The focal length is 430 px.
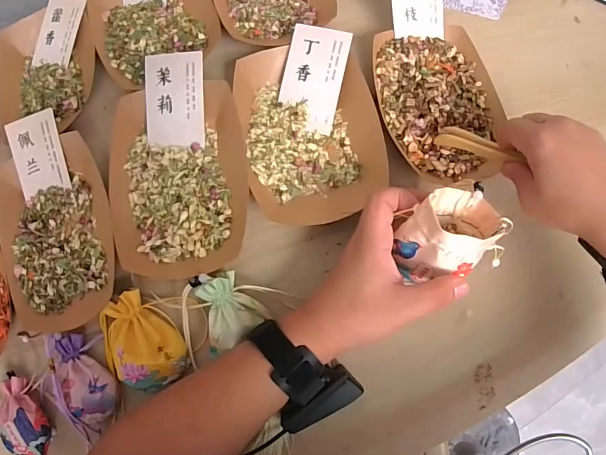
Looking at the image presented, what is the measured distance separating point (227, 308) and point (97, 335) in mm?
131

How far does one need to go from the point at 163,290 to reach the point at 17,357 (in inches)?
6.98

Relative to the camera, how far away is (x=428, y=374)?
1.192ft

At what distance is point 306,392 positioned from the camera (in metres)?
0.312

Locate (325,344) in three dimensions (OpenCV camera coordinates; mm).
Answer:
(15, 84, 300)

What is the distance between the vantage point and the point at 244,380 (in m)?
0.290

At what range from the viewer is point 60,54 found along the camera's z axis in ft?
1.251

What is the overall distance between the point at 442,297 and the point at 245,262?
16.8cm

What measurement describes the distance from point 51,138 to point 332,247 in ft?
0.930

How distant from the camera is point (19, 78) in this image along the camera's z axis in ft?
1.251

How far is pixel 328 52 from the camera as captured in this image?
1.225 feet

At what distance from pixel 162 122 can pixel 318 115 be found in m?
0.145

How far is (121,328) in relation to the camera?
12.94 inches

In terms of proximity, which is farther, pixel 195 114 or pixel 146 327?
pixel 195 114

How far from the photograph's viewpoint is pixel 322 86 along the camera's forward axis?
1.250 feet

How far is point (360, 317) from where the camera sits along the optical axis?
29.5cm

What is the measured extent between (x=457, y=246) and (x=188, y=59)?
10.96 inches

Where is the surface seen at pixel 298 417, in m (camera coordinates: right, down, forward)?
(-0.007, 0.151, 0.318)

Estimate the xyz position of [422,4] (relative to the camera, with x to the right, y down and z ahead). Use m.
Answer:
(0.115, -0.223, 0.373)
